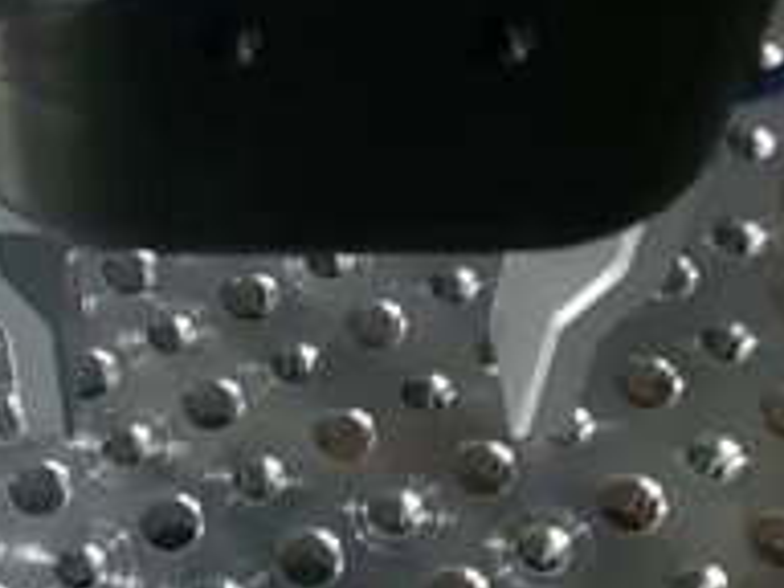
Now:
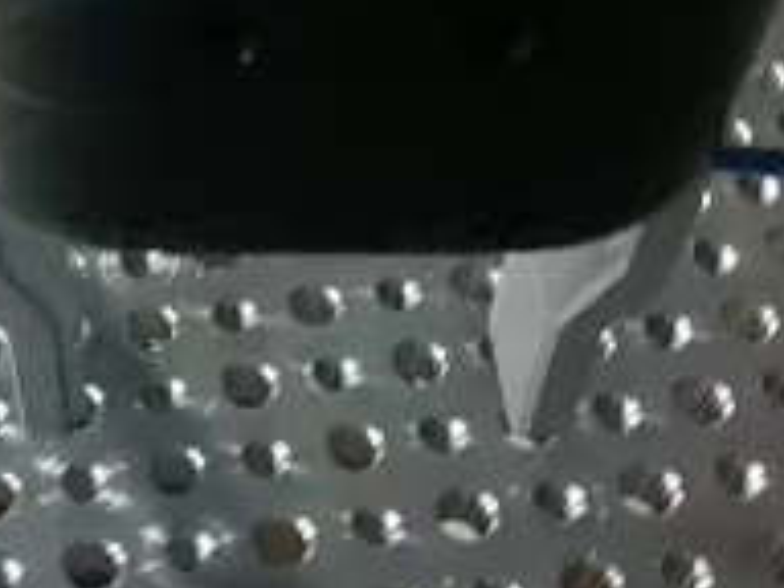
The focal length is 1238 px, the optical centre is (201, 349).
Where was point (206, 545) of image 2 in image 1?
[553, 536]
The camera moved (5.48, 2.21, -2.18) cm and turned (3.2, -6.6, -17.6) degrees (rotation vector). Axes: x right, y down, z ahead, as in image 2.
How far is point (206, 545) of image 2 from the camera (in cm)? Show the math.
Same point in image 1: (553, 536)
Lens distortion: small
Without the rotation = (553, 536) rotated by (-3.2, 6.6, 17.6) degrees = (627, 740)
Parallax in x = 627 - 206 = 421 px
Pixels from centre = 627 - 201 = 426 px
Depth = (focal length * move right - pixels from centre * move ahead) / parallax = (1238 * 5.48 - 426 * (-2.18)) / 421 = (6784.24 - (-928.68)) / 421 = 7712.92 / 421 = 18.3 cm
